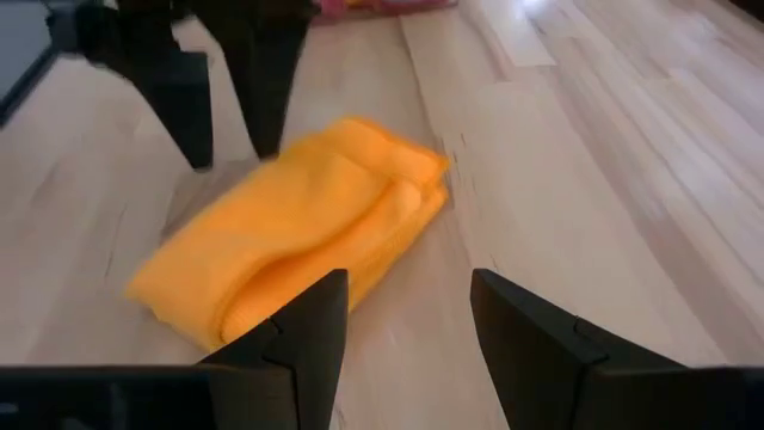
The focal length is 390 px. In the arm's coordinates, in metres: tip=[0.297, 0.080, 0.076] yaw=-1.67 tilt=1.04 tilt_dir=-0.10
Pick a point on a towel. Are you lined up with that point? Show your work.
Towel: at (299, 227)
Where the gripper would land if lowered vertically: (402, 383)
Error right in the image ≈ -0.053 m
Error up in the image ≈ 0.071 m
Image right, in the arm's axes = (cos(yaw), sin(yaw)) = (cos(-1.67), sin(-1.67)) = (-0.099, -0.995)
Image up, in the arm's axes = (-sin(yaw), cos(yaw)) = (0.995, -0.099)
Move = error right · image right + error up · image up = -0.053 · (-0.099, -0.995) + 0.071 · (0.995, -0.099) = (0.076, 0.046) m
Goal = tip + move = (0.297, 0.080) + (0.076, 0.046) = (0.373, 0.126) m
Distance to move = √(0.076² + 0.046²) = 0.089 m
Lined up (within 0.02 m)? 0.089 ≥ 0.02, so no
